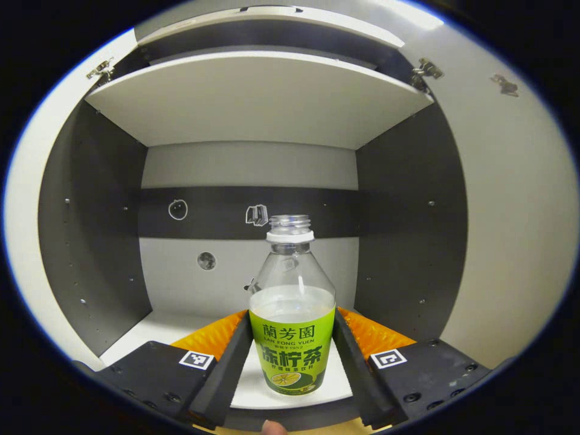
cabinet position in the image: x=261, y=109
